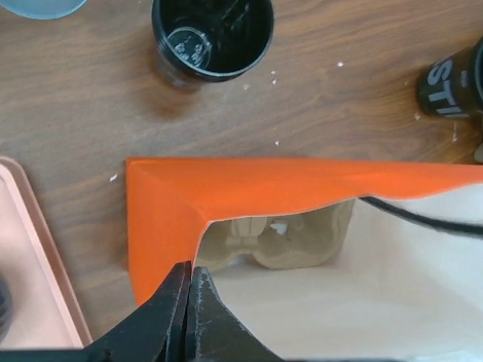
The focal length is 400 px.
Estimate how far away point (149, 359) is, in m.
0.07
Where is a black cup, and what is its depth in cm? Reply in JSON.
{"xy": [213, 12], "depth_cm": 34.9}
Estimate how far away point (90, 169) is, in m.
0.37
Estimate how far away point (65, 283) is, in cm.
36.3
